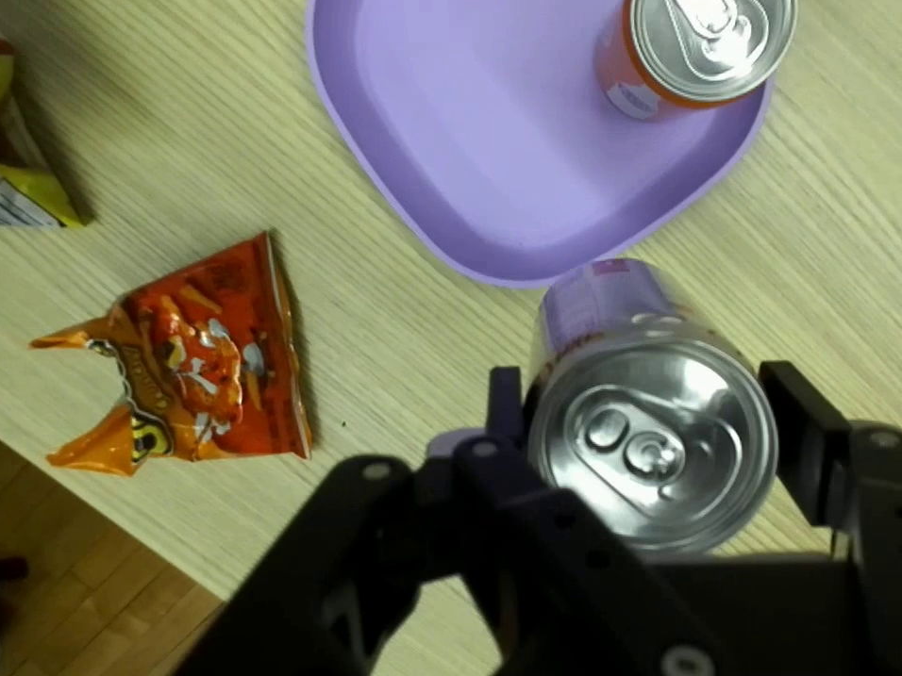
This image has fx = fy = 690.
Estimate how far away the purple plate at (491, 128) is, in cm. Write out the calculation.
True size ≈ 18.4 cm
Edges: (346, 142), (750, 142)
Size in pixels = 750 - 346 = 404 px
Depth = focal length · true size / size in pixels = 690 · 18.4 / 404 = 31.4 cm
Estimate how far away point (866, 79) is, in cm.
32.8
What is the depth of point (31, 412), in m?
0.39
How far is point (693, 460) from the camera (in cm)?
15.3
